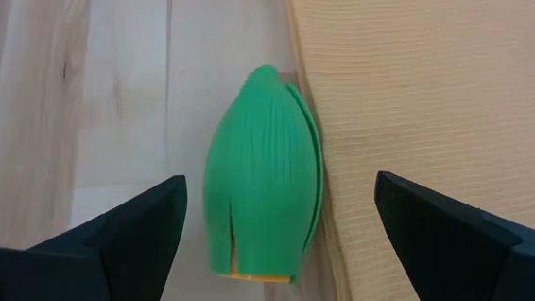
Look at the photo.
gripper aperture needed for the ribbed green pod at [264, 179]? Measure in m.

0.049 metres

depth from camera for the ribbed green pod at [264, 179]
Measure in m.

0.109 metres

